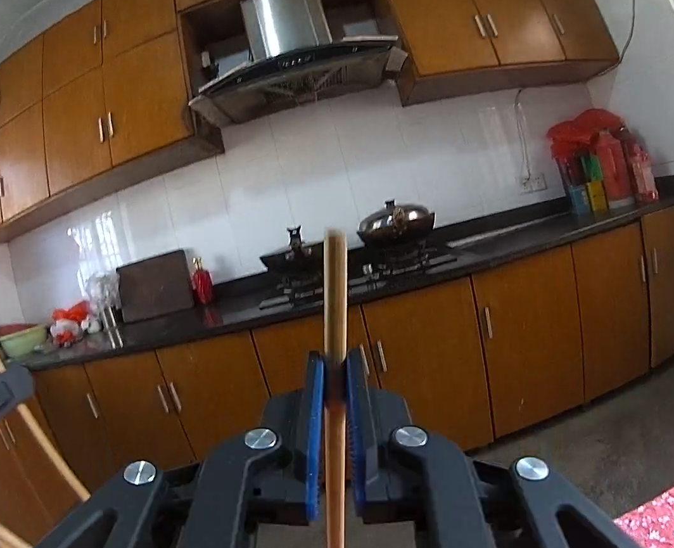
The estimated depth of the surface at [78, 154] from the camera is 1.4 meters.
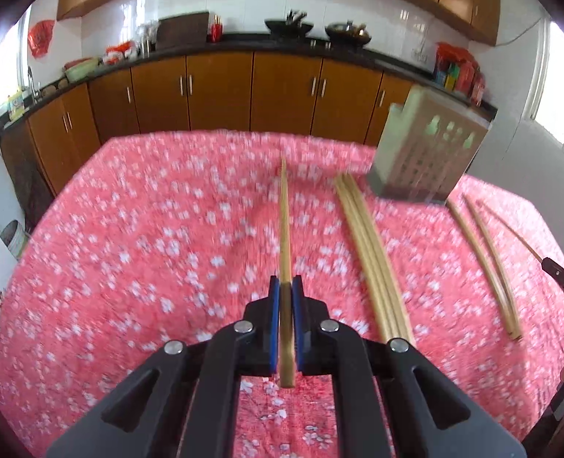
The estimated depth of the surface at [305, 93] from the camera is 1.1 meters.
